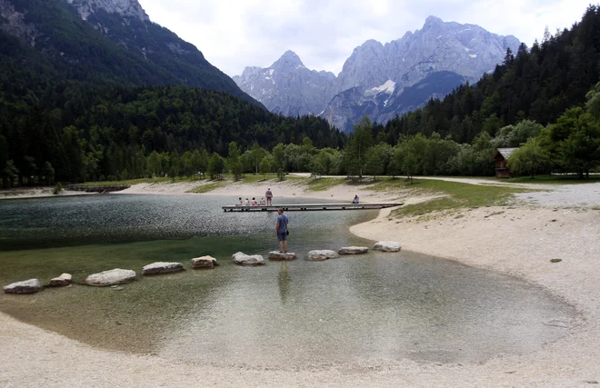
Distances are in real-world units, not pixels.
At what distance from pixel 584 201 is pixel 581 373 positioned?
27.4 m

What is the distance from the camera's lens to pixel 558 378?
9.09 m

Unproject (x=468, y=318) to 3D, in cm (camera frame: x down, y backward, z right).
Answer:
(473, -1405, 640)

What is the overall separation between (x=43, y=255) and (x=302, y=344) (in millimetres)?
27417

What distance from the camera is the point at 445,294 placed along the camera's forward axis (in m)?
17.1

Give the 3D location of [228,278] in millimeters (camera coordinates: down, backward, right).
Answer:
(4911, -21484, -4145)

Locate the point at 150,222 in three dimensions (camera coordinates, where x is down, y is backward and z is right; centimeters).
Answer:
(388, -5088, -2057)

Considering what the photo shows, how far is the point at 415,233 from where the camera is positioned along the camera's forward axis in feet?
105

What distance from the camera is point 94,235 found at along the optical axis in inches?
1585

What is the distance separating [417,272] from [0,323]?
1992cm

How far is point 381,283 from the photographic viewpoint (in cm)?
1933

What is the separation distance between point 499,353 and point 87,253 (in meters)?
30.3

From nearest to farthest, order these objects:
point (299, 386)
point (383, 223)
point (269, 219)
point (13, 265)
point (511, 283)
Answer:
point (299, 386) → point (511, 283) → point (13, 265) → point (383, 223) → point (269, 219)

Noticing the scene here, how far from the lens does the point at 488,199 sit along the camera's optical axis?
1496 inches

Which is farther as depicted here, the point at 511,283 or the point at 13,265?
the point at 13,265

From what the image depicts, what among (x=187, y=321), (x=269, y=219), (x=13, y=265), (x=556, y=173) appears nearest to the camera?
(x=187, y=321)

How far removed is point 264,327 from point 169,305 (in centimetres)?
550

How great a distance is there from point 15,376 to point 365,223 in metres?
35.0

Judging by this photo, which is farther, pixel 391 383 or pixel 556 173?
pixel 556 173

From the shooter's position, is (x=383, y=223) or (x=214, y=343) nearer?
(x=214, y=343)

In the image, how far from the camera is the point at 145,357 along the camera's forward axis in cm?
1141

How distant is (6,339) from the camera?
1301 centimetres

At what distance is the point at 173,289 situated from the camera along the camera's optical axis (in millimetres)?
19516
